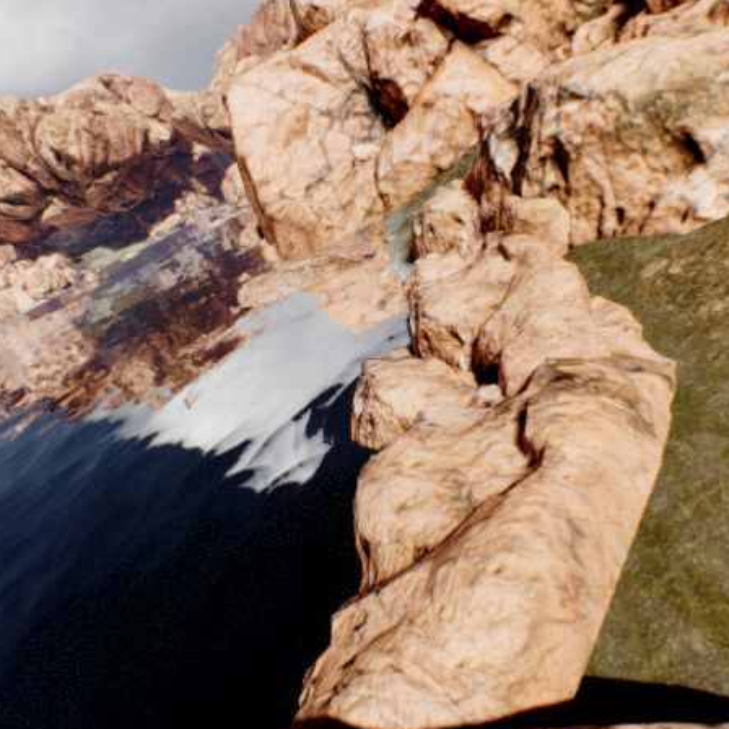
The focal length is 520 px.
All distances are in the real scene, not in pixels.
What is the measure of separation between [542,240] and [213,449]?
20095 millimetres

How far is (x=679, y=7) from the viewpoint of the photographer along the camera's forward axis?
129 feet

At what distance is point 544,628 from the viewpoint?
897 centimetres

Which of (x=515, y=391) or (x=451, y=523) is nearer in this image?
(x=451, y=523)

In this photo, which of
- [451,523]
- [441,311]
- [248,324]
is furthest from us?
[248,324]

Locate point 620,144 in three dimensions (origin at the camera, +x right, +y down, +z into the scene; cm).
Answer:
(1096, -949, 2204)

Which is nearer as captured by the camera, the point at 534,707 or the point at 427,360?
the point at 534,707

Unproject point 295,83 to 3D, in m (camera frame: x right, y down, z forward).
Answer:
(-8.44, -34.11, 61.14)

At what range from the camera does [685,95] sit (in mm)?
20859

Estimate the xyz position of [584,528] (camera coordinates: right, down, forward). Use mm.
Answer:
(4345, 3201, 10580)

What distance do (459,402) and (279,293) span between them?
94.4ft

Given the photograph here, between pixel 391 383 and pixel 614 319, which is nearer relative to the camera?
pixel 614 319

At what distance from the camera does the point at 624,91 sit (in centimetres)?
2195

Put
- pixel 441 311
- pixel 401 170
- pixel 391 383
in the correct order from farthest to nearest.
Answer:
pixel 401 170 > pixel 441 311 > pixel 391 383

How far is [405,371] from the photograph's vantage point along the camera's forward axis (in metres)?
23.0

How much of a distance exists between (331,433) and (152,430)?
15.3 m

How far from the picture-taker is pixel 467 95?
51315 mm

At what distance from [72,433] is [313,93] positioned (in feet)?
153

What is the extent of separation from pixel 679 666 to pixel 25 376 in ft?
237

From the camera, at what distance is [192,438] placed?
30.4 metres

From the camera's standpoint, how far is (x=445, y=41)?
2125 inches

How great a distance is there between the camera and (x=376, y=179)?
55.0 m

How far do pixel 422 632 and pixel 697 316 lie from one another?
45.2 feet
